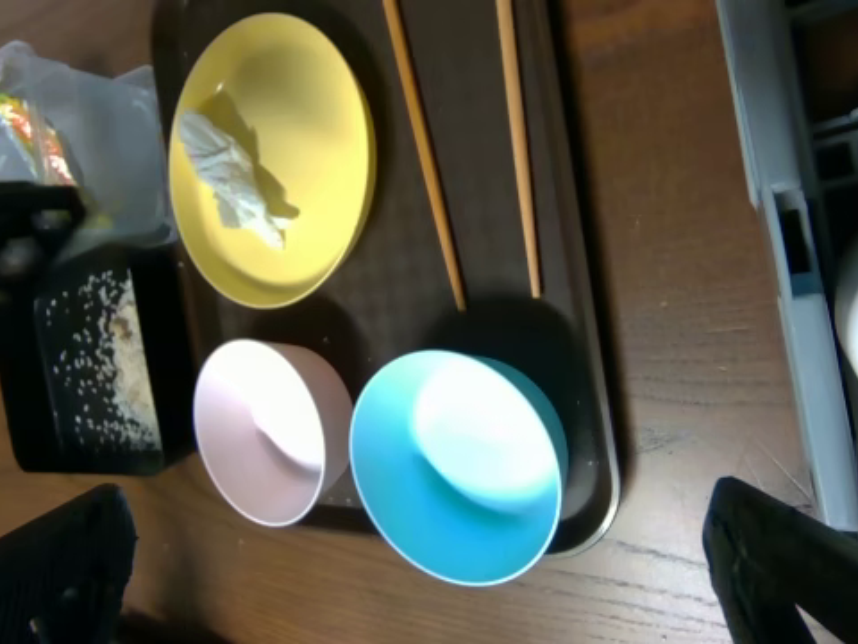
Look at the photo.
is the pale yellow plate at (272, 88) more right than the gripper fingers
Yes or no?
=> no
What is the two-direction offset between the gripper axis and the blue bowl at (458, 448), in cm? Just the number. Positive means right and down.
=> +2.8, +13.4
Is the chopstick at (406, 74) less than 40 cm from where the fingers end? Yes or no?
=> yes
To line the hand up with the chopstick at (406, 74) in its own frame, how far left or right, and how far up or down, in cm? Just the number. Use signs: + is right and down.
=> -0.2, -6.1
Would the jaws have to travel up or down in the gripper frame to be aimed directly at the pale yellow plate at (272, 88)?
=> up
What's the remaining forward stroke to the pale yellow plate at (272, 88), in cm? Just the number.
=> 33.4
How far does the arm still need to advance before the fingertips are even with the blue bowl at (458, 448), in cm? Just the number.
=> 20.0
